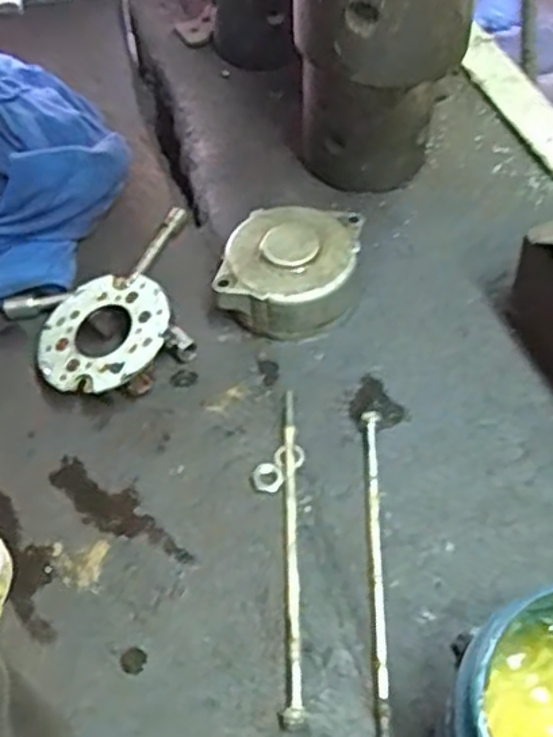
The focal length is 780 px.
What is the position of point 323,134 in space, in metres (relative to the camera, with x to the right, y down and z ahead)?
(0.032, -0.157, 0.512)

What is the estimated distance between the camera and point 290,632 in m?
0.36

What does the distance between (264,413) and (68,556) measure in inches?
4.76

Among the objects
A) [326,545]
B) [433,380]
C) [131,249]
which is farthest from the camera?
[131,249]

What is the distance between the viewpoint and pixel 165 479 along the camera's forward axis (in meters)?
0.42

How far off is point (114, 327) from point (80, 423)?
56 millimetres

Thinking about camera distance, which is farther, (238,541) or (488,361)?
(488,361)

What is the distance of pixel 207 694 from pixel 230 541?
6.8cm

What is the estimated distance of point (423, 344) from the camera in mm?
464

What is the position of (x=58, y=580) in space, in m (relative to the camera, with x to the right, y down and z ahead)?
(-0.102, 0.100, 0.397)

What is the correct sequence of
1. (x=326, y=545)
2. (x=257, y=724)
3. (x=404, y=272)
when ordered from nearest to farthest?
(x=257, y=724) < (x=326, y=545) < (x=404, y=272)

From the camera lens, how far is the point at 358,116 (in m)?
0.49

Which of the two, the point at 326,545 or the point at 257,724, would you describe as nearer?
the point at 257,724

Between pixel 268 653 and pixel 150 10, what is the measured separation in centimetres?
56.8

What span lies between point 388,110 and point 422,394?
184mm

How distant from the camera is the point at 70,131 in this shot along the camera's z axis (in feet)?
1.79

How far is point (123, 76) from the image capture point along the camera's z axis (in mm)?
668

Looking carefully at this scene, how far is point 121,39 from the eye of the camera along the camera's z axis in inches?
27.27

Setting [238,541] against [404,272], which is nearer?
[238,541]

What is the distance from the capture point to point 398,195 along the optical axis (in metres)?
0.53

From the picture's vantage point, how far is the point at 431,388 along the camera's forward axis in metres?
0.44

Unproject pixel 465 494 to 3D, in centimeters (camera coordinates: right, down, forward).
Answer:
(9.8, 6.5, 40.6)

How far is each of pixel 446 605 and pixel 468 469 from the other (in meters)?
0.07
